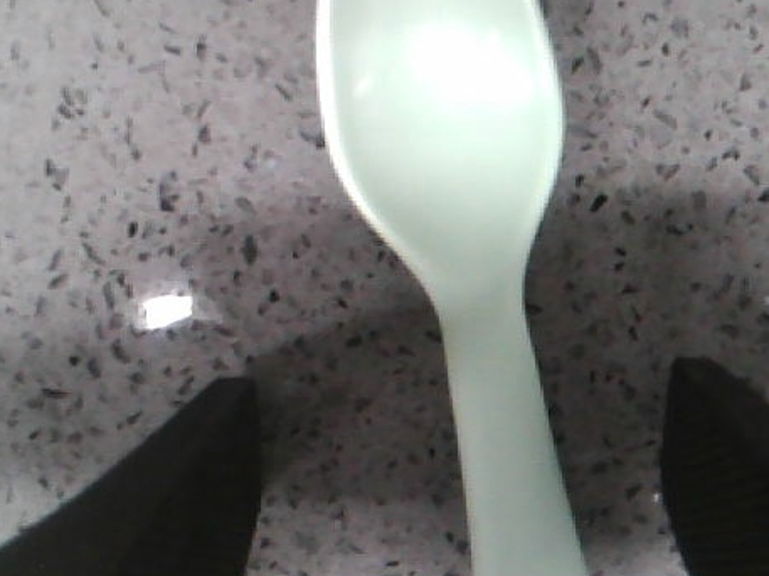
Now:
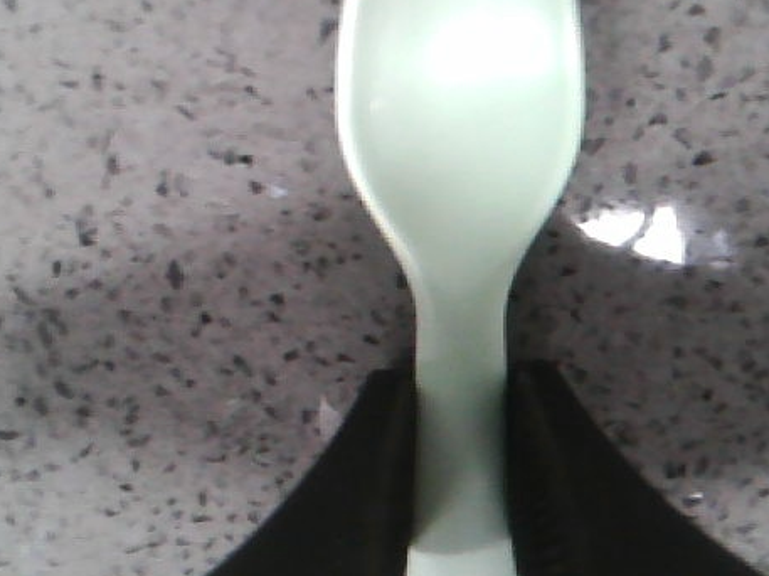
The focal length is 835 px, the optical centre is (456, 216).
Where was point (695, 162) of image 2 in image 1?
[761, 198]
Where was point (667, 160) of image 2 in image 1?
[735, 193]
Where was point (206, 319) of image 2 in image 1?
[269, 299]
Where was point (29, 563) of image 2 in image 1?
hidden
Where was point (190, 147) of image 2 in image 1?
[282, 126]
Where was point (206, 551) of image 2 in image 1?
hidden
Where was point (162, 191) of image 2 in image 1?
[246, 166]
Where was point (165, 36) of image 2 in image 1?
[274, 15]
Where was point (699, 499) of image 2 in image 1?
hidden
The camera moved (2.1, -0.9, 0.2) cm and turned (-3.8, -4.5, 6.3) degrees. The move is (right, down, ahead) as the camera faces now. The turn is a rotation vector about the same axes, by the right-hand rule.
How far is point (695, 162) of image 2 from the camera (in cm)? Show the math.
In image 1: (761, 198)
Lens distortion: small
With the camera's turn undone = (761, 198) rotated by (3.8, 4.5, -6.3) degrees = (832, 103)
Parallax in x = 832 - 695 = 137 px
Pixels from centre = 832 - 456 = 376 px
Depth = (focal length * move right - pixels from centre * move ahead) / parallax = (835 * 2.1 - 376 * 0.2) / 137 = (1753.5 - 75.2) / 137 = 1678.3 / 137 = 12.3 cm
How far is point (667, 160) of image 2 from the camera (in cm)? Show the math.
In image 1: (735, 193)
Lens distortion: small
With the camera's turn undone = (735, 193) rotated by (3.8, 4.5, -6.3) degrees = (804, 101)
Parallax in x = 804 - 667 = 137 px
Pixels from centre = 804 - 456 = 348 px
Depth = (focal length * move right - pixels from centre * move ahead) / parallax = (835 * 2.1 - 348 * 0.2) / 137 = (1753.5 - 69.6) / 137 = 1683.9 / 137 = 12.3 cm
